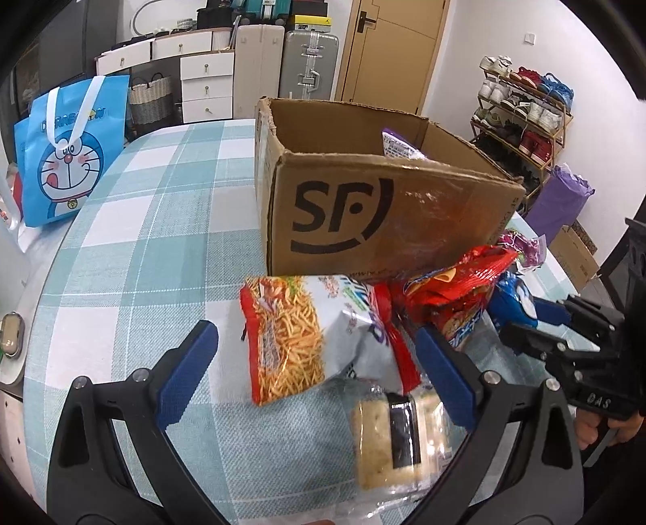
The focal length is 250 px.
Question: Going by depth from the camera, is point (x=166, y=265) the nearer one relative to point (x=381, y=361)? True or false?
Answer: False.

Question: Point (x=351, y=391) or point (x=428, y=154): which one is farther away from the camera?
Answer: Point (x=428, y=154).

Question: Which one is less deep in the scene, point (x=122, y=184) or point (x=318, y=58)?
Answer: Point (x=122, y=184).

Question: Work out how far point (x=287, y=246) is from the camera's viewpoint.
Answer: 13.3 centimetres.

